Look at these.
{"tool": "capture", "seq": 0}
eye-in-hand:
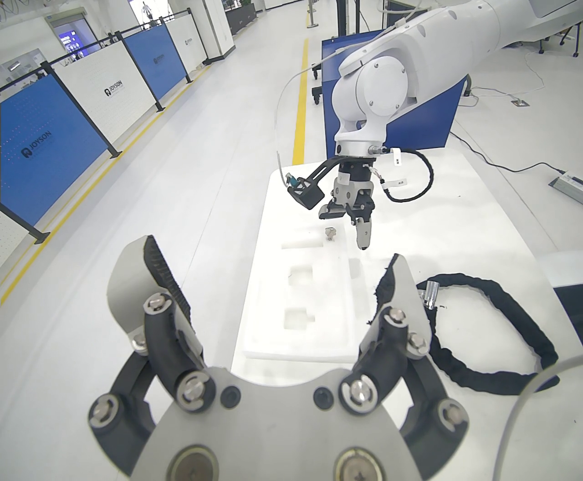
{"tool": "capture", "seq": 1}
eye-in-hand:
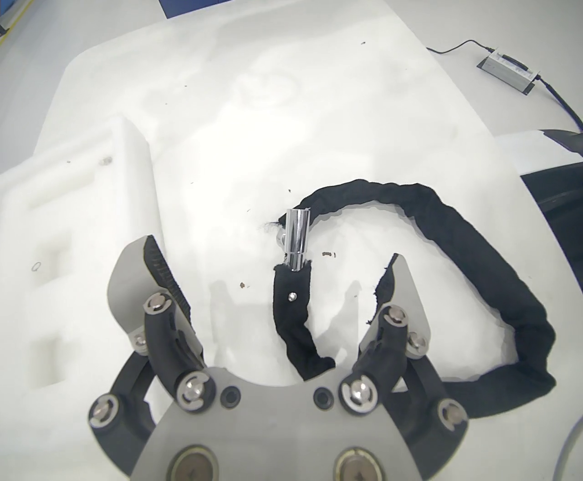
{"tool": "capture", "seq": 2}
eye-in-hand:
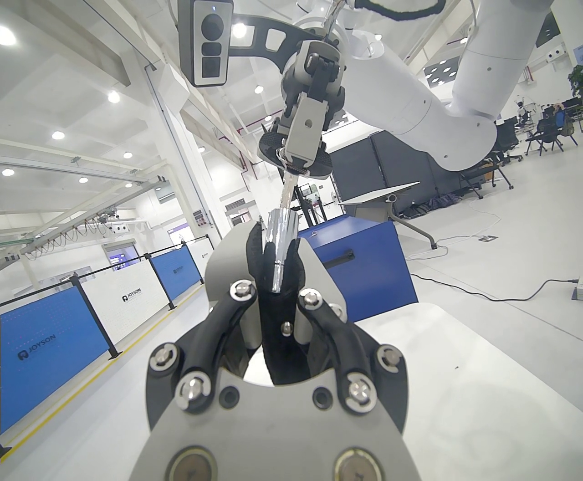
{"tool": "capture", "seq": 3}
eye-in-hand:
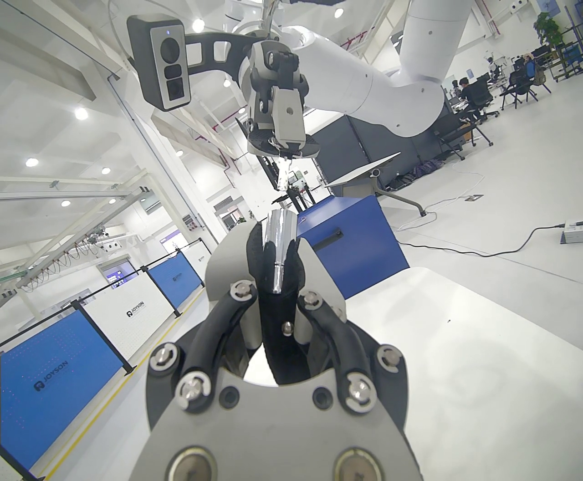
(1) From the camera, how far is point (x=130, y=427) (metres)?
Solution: 1.64 metres
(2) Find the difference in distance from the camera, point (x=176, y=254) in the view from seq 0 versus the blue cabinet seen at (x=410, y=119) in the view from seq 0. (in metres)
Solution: 0.81 metres
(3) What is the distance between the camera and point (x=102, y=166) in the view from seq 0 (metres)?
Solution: 2.77 metres
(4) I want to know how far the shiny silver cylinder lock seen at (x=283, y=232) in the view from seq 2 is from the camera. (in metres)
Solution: 0.13 metres
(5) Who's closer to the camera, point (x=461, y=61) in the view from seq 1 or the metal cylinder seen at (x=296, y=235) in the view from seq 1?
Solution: the metal cylinder seen at (x=296, y=235) in the view from seq 1
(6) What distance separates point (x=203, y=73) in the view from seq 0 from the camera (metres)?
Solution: 4.62 metres
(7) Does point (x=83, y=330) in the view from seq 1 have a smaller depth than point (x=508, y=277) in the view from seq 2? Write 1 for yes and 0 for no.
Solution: 1
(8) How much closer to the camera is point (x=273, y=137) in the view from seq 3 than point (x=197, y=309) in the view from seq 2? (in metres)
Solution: 3.33 metres
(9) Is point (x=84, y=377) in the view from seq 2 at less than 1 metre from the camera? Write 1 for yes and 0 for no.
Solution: 0
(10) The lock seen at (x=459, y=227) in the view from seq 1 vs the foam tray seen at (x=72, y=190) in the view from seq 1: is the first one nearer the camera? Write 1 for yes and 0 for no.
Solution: 1
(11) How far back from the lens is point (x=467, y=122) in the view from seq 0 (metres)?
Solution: 1.69 metres
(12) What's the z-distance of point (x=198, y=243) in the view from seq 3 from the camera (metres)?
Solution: 6.41 metres
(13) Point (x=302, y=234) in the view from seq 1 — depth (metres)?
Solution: 0.17 metres
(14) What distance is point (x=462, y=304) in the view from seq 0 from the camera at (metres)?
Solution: 0.38 metres
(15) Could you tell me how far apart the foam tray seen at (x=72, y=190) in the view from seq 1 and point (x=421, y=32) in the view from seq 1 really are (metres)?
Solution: 1.86 metres
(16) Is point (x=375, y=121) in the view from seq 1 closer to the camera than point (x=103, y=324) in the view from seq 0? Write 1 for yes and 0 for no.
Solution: 1
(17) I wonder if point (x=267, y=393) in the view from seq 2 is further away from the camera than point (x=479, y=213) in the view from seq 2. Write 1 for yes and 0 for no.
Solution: 0
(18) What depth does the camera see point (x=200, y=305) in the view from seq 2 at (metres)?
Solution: 3.65 metres
